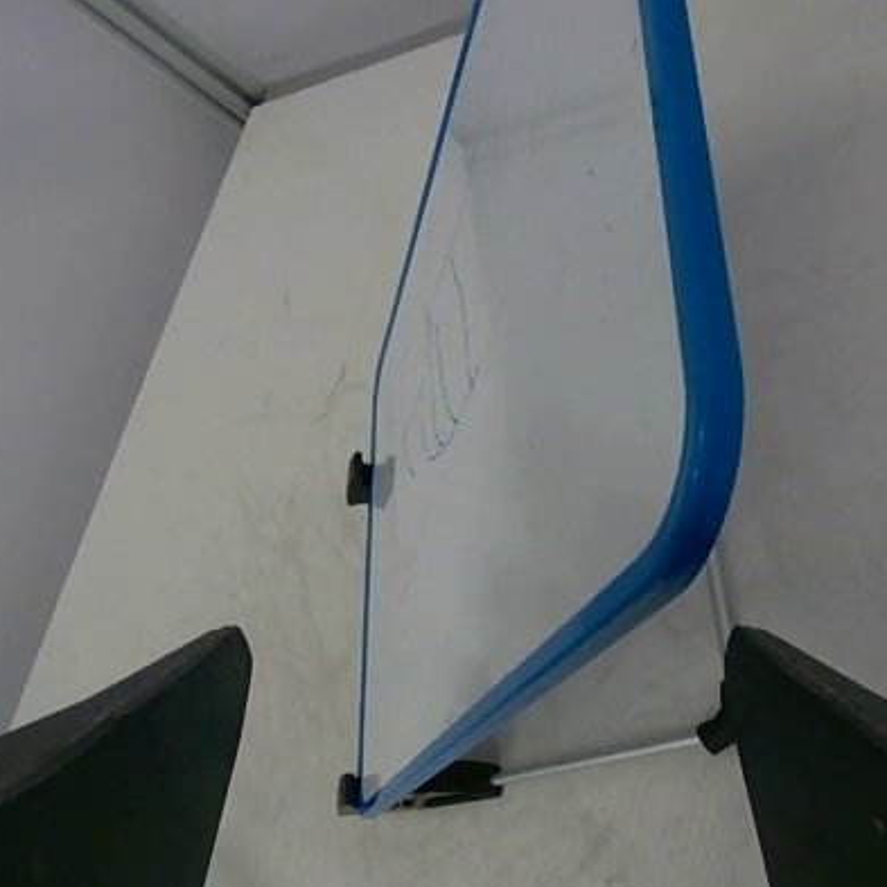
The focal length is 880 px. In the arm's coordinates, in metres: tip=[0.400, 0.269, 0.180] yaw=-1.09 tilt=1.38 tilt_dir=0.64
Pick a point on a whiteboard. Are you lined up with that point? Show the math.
Whiteboard: at (558, 436)
Spot straight below the gripper: (526, 671)
Offset right in the picture: about 0.019 m
Offset up in the picture: about 0.034 m
Picture right, in the arm's axes = (cos(yaw), sin(yaw)) = (cos(-1.09), sin(-1.09)) = (0.462, -0.887)
Picture up, in the arm's axes = (-sin(yaw), cos(yaw)) = (0.887, 0.462)
Move = offset right * picture right + offset up * picture up = 0.019 * (0.462, -0.887) + 0.034 * (0.887, 0.462) = (0.039, -0.001) m
Target = tip + move = (0.400, 0.269) + (0.039, -0.001) = (0.439, 0.268) m
Distance to move = sqrt(0.039^2 + (-0.001)^2) = 0.039 m
Lined up (within 0.02 m)? 0.039 >= 0.02, so no
